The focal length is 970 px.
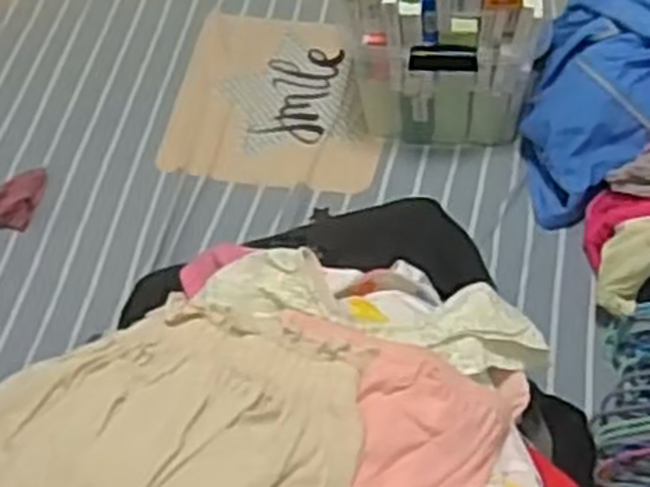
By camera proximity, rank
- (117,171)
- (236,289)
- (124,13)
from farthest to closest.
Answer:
(124,13) > (117,171) > (236,289)

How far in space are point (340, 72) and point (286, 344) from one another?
0.837 meters

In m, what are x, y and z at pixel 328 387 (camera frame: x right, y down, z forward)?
(0.004, 0.107, 0.746)

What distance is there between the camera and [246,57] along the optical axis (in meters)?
1.545

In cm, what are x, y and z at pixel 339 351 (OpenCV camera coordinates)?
(1.2, 8.3, 77.0)

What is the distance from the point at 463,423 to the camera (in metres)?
0.741

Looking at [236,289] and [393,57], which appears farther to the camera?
[393,57]

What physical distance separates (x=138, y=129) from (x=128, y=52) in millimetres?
178

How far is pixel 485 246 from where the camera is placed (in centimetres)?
130.8

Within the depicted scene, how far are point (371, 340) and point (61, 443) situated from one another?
0.239 m

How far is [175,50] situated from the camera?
5.252 ft

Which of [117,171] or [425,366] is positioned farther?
[117,171]

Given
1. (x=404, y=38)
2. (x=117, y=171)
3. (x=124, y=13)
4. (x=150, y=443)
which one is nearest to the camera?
(x=150, y=443)

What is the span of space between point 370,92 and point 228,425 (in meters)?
0.778

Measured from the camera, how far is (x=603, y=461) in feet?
3.460

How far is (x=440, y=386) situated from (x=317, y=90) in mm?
837

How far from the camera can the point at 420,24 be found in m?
1.237

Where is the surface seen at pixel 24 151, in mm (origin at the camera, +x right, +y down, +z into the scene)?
(-452, -142, 1499)

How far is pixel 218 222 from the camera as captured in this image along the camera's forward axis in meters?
1.382

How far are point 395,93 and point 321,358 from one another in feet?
2.194

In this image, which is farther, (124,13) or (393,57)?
(124,13)

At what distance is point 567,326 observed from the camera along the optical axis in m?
1.218

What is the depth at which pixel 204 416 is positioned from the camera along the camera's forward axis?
72.1 centimetres
